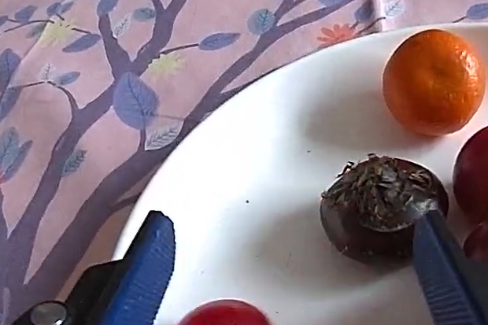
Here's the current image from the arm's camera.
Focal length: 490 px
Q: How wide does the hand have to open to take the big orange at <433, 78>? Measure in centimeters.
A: Approximately 4.2 cm.
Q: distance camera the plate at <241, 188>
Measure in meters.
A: Approximately 0.193 m.
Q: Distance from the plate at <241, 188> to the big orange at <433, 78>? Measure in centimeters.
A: Approximately 8.9 cm.
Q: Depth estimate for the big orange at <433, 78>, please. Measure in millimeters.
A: Approximately 189 mm.
